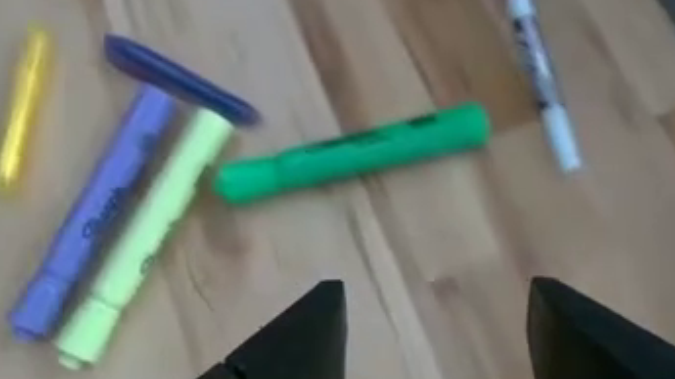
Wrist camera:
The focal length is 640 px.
Measured from the camera, point column 523, row 36 is twenty-nine centimetres away.
The z-distance from the camera to point column 325, row 274 is twenty-seven centimetres.
Along the camera's viewing axis, point column 40, row 251 is thirty centimetres out.
The distance from the camera to point column 595, row 88 is twenty-nine centimetres.
Point column 325, row 274 and point column 227, row 120 sit about nine centimetres from each other.
From where the picture was taken, point column 227, row 120 is about thirty-one centimetres away.
